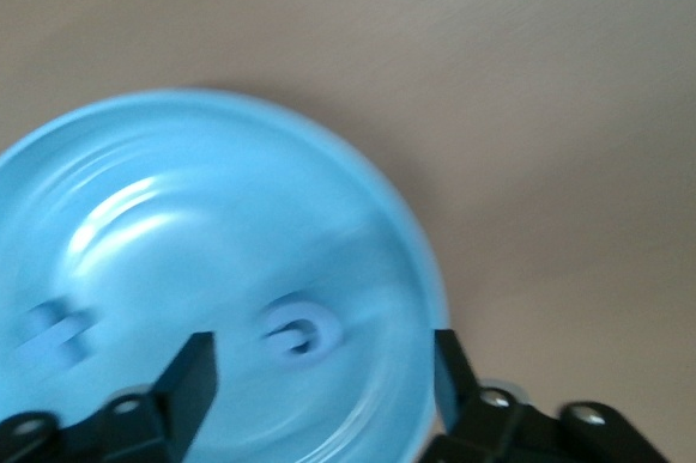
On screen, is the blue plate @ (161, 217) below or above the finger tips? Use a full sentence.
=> The blue plate @ (161, 217) appears above the finger tips in the image.
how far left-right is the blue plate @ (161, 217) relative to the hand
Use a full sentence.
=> Compared with the fingertips, the blue plate @ (161, 217) sits off to the side by 6.8 centimeters left.
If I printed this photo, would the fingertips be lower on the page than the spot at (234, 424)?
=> No.
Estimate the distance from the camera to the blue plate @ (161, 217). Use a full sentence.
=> The distance from the camera to the blue plate @ (161, 217) is 19.1 centimeters.
